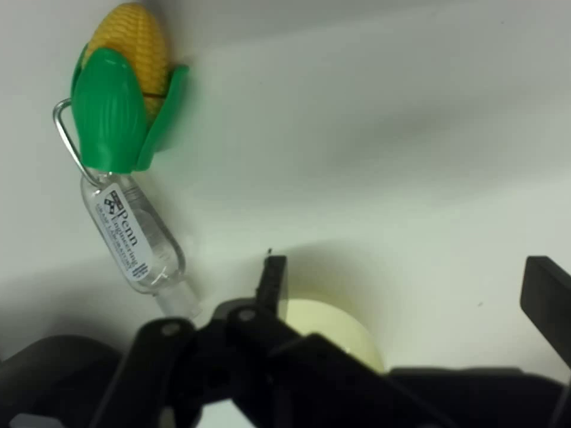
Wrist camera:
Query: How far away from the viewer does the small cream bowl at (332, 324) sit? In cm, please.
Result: 23.9
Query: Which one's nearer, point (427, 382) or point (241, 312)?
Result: point (427, 382)
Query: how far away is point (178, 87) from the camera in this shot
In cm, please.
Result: 21.8
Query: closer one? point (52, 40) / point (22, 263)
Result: point (52, 40)
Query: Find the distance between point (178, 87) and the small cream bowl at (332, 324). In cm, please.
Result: 14.7
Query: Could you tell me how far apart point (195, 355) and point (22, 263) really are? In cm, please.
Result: 22.4
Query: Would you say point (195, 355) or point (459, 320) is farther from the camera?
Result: point (459, 320)
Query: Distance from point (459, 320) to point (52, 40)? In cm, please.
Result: 26.5
